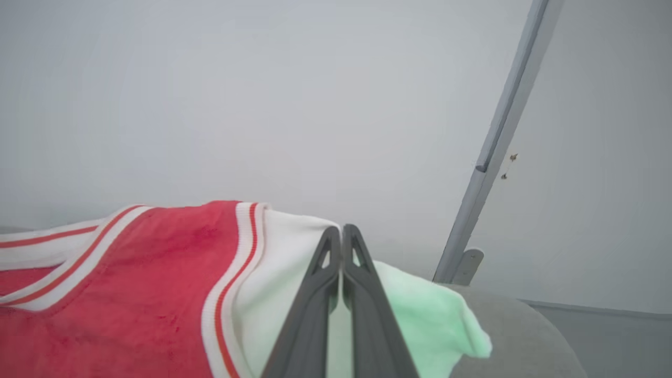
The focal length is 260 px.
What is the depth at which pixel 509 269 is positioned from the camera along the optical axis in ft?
1.81

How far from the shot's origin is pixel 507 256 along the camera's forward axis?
0.53m
